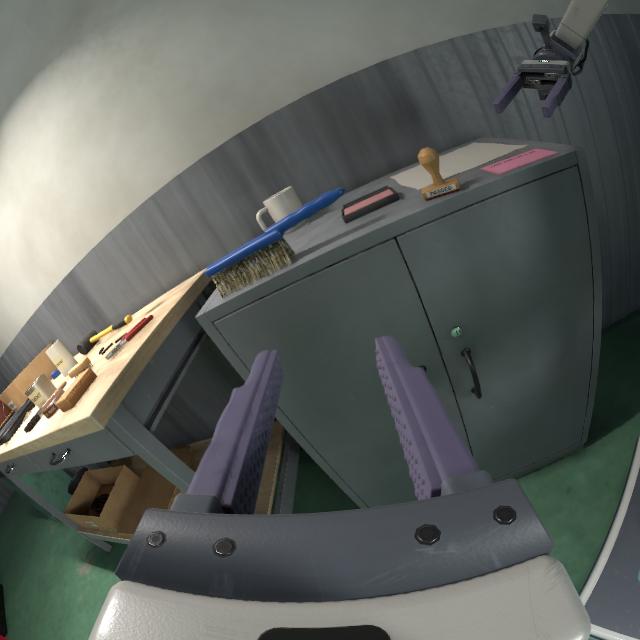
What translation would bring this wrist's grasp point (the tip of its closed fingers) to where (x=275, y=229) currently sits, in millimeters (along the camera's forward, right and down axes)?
(345, -76, -166)

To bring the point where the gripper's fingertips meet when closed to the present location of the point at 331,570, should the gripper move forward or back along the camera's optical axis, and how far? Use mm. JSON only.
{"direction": "back", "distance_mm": 124}

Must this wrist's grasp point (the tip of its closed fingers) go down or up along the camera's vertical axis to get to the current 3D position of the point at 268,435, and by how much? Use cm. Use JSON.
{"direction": "down", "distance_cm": 2.5}

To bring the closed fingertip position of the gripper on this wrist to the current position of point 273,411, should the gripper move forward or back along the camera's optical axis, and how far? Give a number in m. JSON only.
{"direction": "back", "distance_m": 0.035}

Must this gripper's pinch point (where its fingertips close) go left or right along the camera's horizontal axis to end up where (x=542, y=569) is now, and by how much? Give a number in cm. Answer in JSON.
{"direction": "right", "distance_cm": 3.1}

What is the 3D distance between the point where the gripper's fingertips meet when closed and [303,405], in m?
0.527

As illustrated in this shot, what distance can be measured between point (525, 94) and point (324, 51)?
585 millimetres

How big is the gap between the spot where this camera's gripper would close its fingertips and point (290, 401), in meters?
0.523

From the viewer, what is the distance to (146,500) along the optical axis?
1.153 metres

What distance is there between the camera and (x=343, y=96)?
0.728 meters

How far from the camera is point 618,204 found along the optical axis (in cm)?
77.1

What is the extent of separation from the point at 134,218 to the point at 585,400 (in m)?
1.443

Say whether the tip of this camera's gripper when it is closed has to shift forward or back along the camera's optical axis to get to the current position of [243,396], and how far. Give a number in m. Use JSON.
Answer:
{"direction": "back", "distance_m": 0.045}

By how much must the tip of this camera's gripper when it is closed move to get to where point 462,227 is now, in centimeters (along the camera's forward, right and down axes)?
(29.1, 21.5, -16.2)

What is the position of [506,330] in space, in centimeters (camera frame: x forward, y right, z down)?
(54.7, 35.0, 2.0)

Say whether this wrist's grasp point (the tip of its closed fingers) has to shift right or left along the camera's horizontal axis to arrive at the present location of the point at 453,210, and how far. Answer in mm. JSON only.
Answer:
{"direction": "right", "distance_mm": 196}

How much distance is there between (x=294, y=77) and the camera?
0.705 metres

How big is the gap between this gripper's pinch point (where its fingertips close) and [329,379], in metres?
0.469

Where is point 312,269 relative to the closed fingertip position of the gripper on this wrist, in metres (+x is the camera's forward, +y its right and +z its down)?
(0.344, -0.016, -0.099)

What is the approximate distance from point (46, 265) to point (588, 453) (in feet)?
6.971
